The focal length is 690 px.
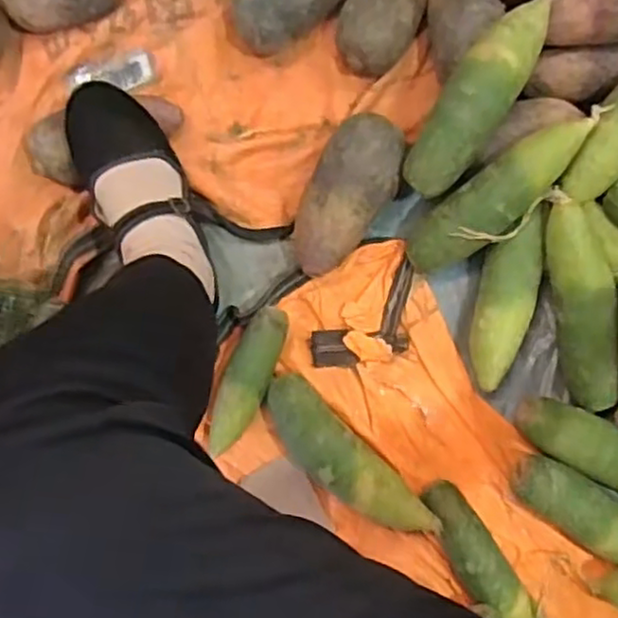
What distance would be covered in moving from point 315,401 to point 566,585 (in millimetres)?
349

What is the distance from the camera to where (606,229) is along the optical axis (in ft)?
2.24

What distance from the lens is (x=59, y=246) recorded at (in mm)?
703

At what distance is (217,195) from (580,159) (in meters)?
0.35

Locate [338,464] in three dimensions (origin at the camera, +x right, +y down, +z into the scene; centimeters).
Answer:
(3.0, 15.1, 65.5)

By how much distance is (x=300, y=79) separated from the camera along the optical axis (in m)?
0.75

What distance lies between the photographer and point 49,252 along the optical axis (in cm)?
69.8

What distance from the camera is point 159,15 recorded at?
73.8cm

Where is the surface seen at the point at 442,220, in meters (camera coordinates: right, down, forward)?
(0.130, -0.082, 0.668)

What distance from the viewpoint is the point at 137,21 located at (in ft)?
2.42

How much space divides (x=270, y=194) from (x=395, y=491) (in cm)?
32.4

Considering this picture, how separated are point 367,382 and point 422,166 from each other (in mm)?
222

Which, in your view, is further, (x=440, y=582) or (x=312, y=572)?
(x=440, y=582)

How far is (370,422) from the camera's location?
714mm

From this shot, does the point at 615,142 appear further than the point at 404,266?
No

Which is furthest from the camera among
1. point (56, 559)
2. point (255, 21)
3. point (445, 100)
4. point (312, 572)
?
point (255, 21)

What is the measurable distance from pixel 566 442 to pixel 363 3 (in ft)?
1.51

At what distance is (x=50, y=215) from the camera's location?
2.269ft

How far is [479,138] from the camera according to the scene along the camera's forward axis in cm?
64.1

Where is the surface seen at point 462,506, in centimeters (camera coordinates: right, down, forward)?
(15.4, 19.8, 66.6)

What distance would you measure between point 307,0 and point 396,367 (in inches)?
14.37

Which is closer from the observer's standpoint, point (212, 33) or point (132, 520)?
point (132, 520)

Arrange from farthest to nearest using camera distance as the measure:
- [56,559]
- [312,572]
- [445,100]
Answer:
[445,100] > [312,572] > [56,559]
